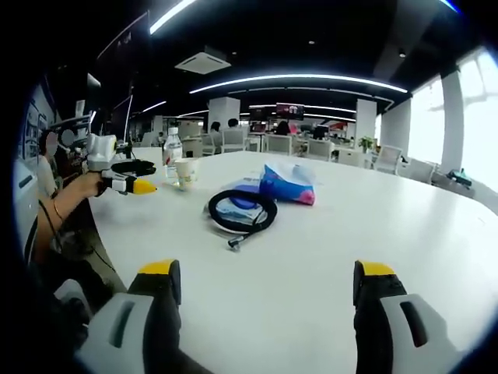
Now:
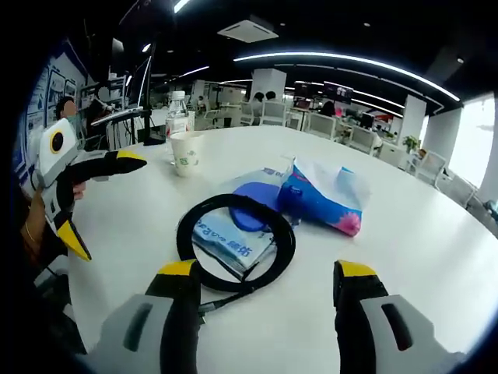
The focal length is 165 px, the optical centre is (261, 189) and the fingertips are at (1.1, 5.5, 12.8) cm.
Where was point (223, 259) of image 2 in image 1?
[238, 220]
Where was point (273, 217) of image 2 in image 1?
[260, 197]
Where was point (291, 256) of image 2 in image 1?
[275, 215]
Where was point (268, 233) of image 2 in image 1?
[258, 207]
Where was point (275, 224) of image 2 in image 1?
[262, 201]
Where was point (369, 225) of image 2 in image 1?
[324, 198]
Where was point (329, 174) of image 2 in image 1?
[288, 168]
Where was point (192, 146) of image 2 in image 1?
[193, 167]
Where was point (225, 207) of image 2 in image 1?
[227, 198]
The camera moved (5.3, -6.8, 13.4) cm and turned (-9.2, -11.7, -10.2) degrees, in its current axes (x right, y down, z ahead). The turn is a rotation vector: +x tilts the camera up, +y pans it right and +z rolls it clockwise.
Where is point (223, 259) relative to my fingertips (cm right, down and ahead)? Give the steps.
Same point in image 1: (238, 220)
Lens distortion: too large to triangulate
Depth ≈ 15.8 cm
Right of the camera ≈ -4.0 cm
Down from the camera ≈ 7.3 cm
Offset = (right, down, depth) - fingertips = (-4.0, 7.3, 15.8) - (1.1, 5.5, 12.8) = (-5.1, 1.8, 3.0) cm
Between the fingers? no
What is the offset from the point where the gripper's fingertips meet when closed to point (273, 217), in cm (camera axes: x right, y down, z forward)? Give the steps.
Same point in image 1: (260, 197)
Lens distortion: small
With the camera's turn undone = (260, 197) rotated by (9.2, 11.7, 10.2) degrees = (295, 173)
Parallax in y = 173 - 217 = -44 px
Pixels from centre = 173 - 189 = -16 px
Depth = (focal length * move down - pixels from centre * move ahead) / parallax = (165 * (-6.8) - (-16) * 13.4) / (-44) = (-1122 - (-214.4)) / (-44) = -907.6 / (-44) = 20.6 cm
Right of the camera = (x - centre x) * depth / focal length = (273 - 261) * 20.6 / 165 = 1.5 cm
Down from the camera = (y - centre y) * depth / focal length = (217 - 189) * 20.6 / 165 = 3.5 cm
Offset = (right, down, depth) - fingertips = (1.5, 3.5, 20.6) - (1.1, 5.5, 12.8) = (0.4, -2.0, 7.8) cm
Between the fingers? no
